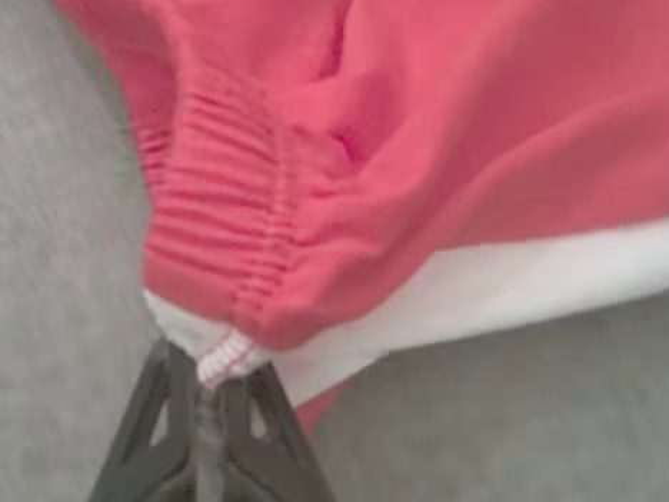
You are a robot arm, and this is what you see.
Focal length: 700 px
- Check if the spot at (370, 495) is closer to camera than the spot at (613, 143). True or false?
- true
- Checking: how far is the spot at (525, 358) from my camera right now? In meters, please. Answer in a sentence.
- Measured from the camera, the spot at (525, 358) is 0.134 m away.
- Compare the depth of the garment @ (549, 19) and the spot at (333, 445). Which is farther? Answer in a sentence.
- Out of the garment @ (549, 19) and the spot at (333, 445), the one further from the camera is the garment @ (549, 19).
- Can you tell how far the spot at (273, 495) is from the camera? In meters, please. Answer in a sentence.
- The camera is separated from the spot at (273, 495) by 0.076 m.
- I want to know how far the spot at (661, 15) is from the camera. In meters, please. Answer in a sentence.
- The distance from the camera to the spot at (661, 15) is 0.171 m.
- Where along the depth axis is the spot at (602, 132), counting from the camera? In meters, please. Answer in a sentence.
- Measured from the camera, the spot at (602, 132) is 0.144 m away.
